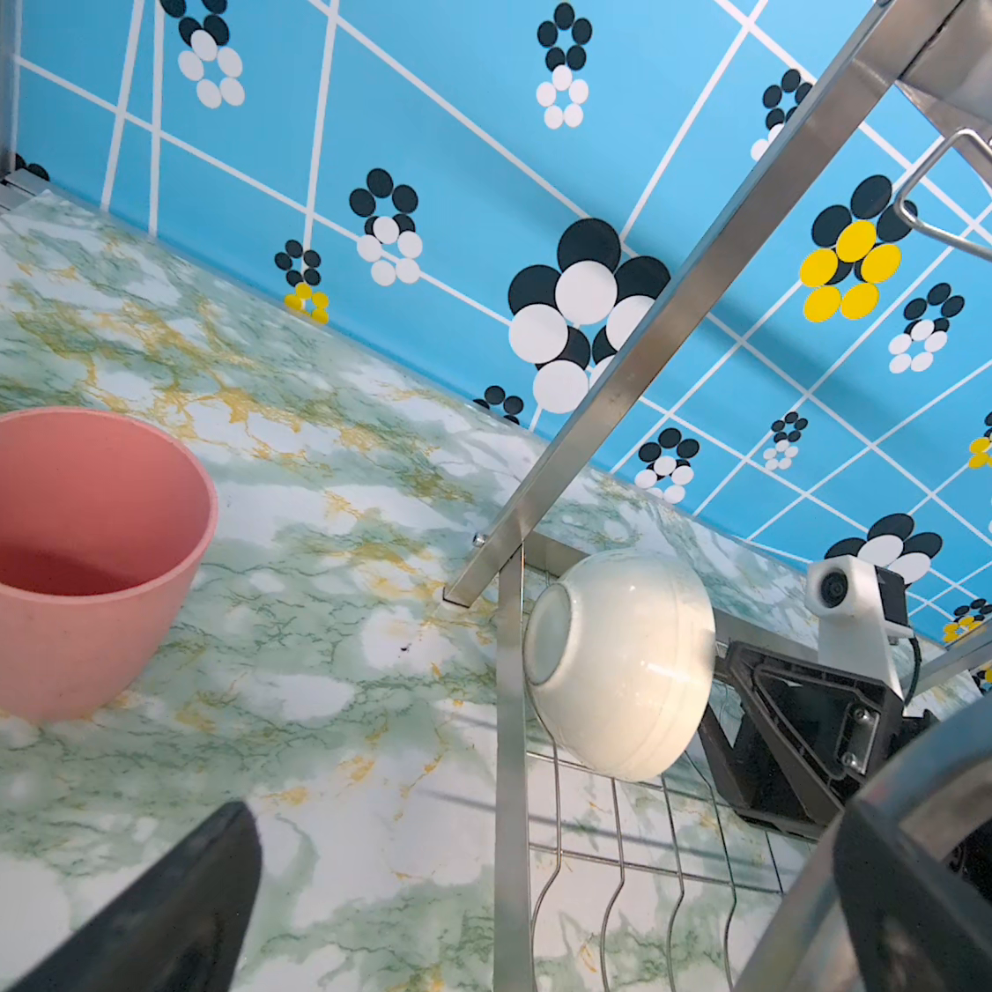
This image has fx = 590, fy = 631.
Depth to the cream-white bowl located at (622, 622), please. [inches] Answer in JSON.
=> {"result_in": 12.0}
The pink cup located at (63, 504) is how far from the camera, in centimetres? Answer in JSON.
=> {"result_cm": 23.6}
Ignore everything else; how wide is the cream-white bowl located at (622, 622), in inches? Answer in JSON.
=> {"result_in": 3.9}
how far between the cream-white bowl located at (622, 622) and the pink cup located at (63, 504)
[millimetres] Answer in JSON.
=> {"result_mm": 250}
